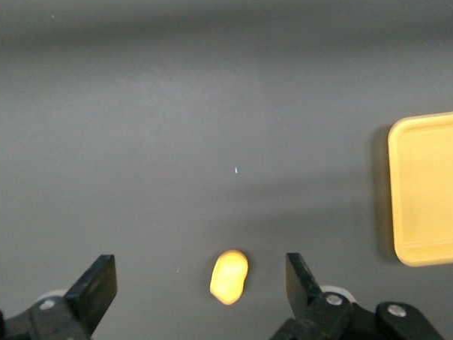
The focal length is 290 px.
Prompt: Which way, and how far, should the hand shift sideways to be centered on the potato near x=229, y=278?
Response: Centering the tool tip on the potato near x=229, y=278 calls for a sideways translation of 0.026 m right.

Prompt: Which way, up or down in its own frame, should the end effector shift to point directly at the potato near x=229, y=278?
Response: To aim directly at the potato near x=229, y=278, the end effector must shift, in its own frame, down.

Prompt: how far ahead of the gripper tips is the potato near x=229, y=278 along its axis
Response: Moving straight along its axis, the tool tip reaches the level of the potato near x=229, y=278 after 0.329 m.

